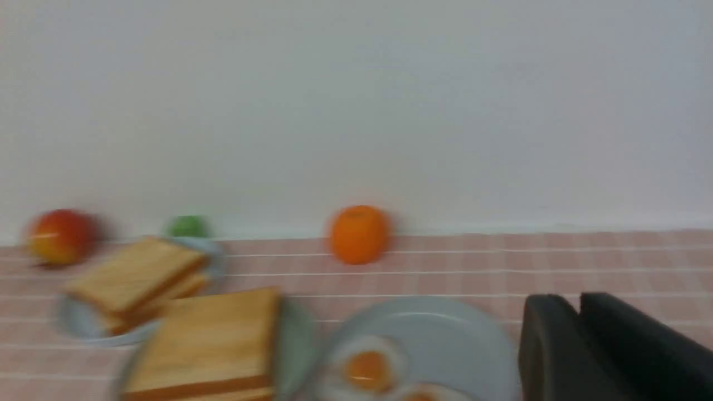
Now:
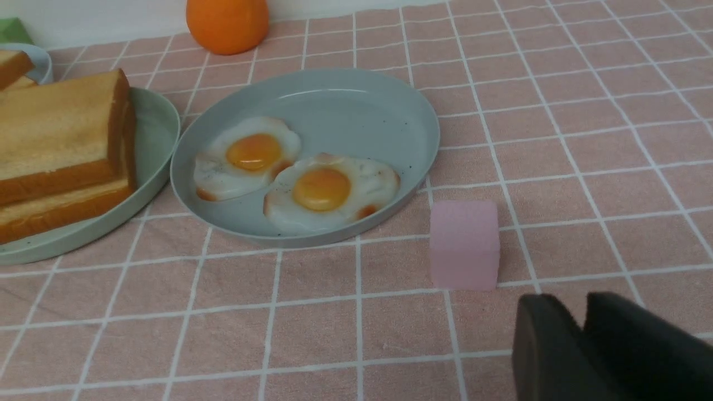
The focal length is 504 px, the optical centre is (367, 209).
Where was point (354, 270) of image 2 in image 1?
out of view
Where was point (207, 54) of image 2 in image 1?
[339, 262]
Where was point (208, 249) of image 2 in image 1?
out of view
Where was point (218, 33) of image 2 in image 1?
[348, 250]
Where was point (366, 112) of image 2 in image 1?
[462, 342]
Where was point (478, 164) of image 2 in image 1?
out of view
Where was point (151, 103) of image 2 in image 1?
[293, 310]
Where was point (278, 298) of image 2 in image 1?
out of view
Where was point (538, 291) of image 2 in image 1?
out of view
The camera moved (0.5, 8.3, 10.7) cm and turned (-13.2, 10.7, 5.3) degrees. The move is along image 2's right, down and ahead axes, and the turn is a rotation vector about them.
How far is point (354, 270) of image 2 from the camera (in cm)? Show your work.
Match in image 1: out of view, so can't triangulate
Depth ≈ 29.2 cm
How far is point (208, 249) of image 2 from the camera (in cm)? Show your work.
Match in image 1: out of view, so can't triangulate
Depth ≈ 31.7 cm
